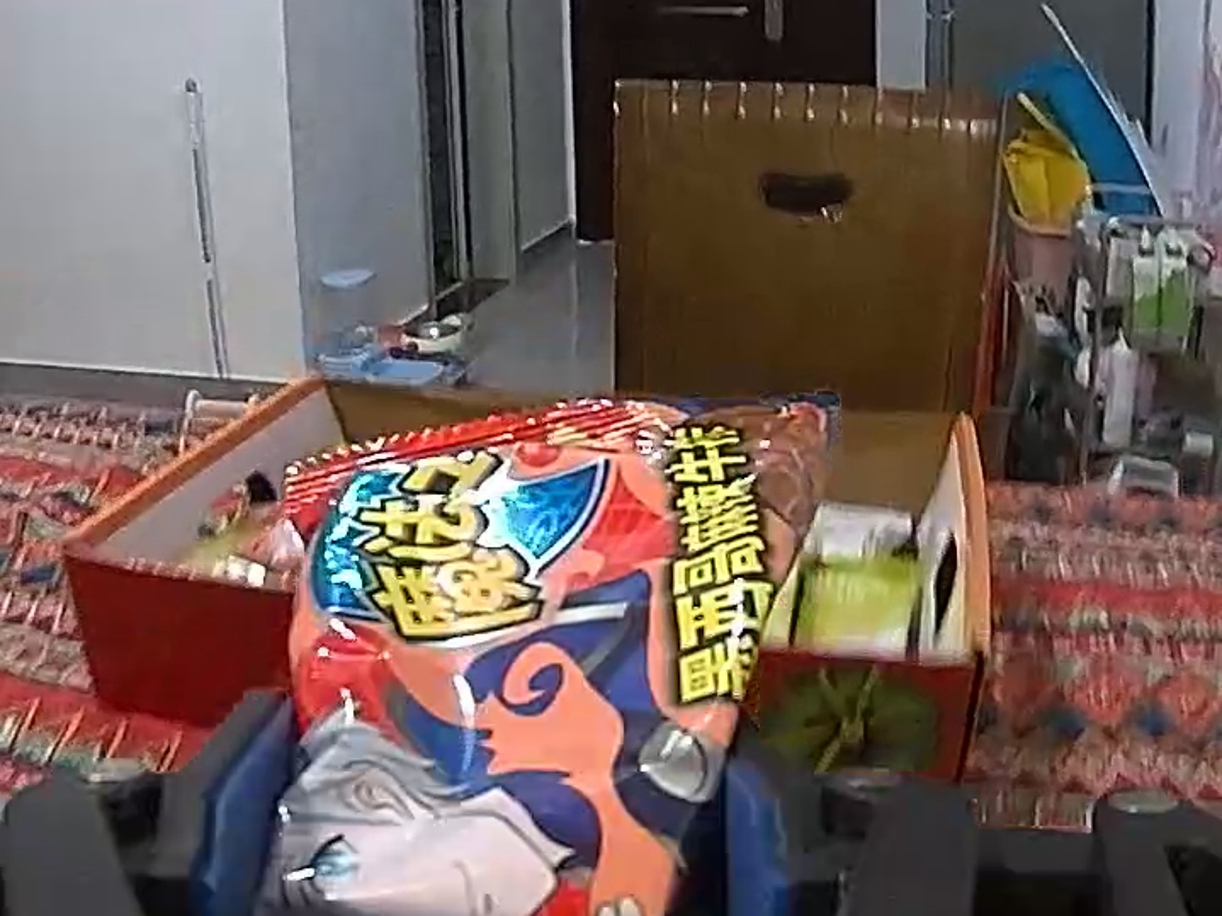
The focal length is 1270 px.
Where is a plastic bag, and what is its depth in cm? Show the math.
Position in the image: (531, 602)
Edge pixels: (292, 670), (748, 680)
Size in pixels = sqrt((748 - 292)^2 + (680 - 670)^2) = 456 px
True size ≈ 4.7 cm
Depth = focal length * true size / size in pixels = 1270 * 4.7 / 456 = 13.1 cm
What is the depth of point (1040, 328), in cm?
229.9
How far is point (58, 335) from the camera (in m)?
3.257
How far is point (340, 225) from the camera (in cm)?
316.2
